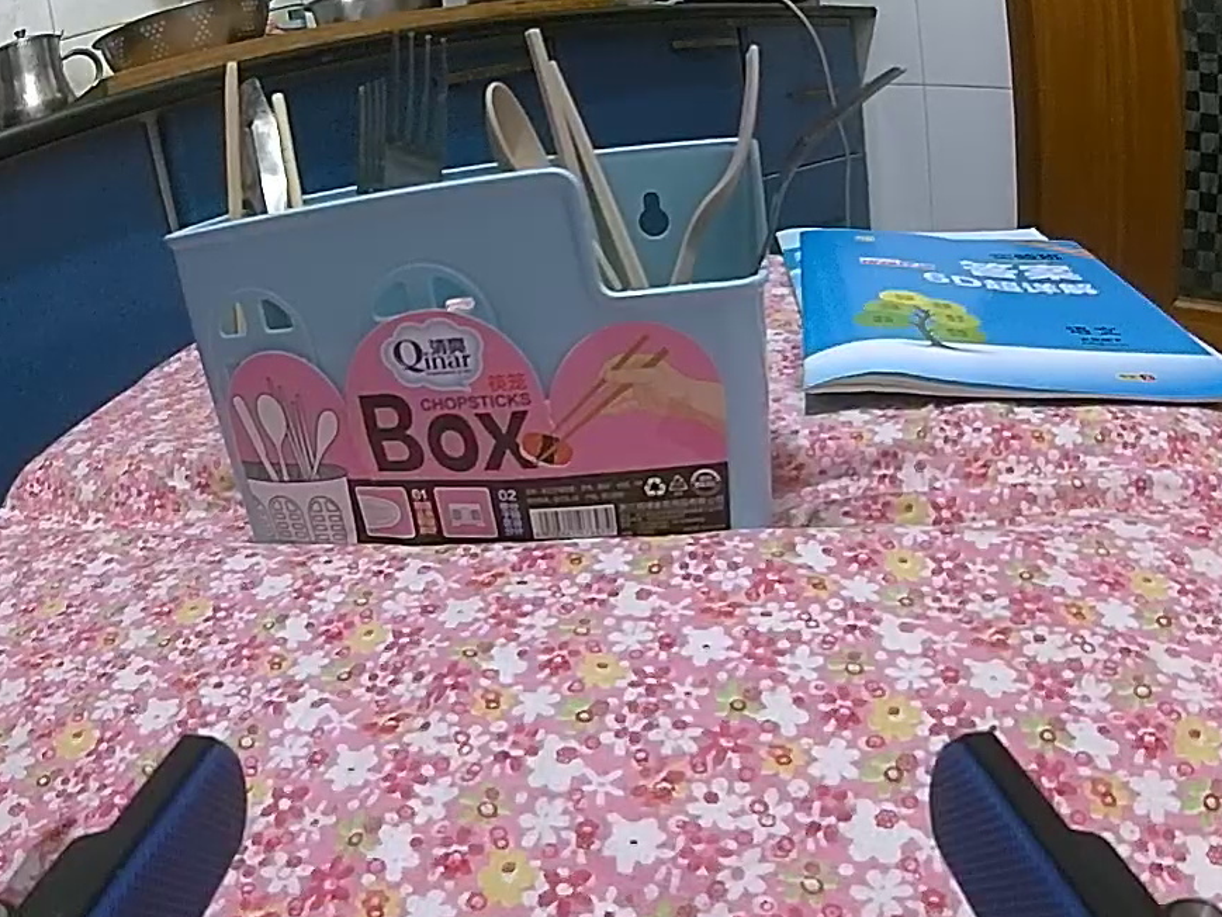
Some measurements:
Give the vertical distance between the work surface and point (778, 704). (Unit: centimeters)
0.0 centimeters
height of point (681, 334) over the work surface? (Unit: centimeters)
5.6 centimeters
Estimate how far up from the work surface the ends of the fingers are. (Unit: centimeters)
4.1 centimeters
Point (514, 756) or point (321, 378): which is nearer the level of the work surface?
point (514, 756)
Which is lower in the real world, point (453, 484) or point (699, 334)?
point (453, 484)
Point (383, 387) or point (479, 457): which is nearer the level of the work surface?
point (479, 457)
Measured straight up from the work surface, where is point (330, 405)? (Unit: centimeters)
4.5 centimeters
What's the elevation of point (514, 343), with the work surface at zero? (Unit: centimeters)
6.0 centimeters
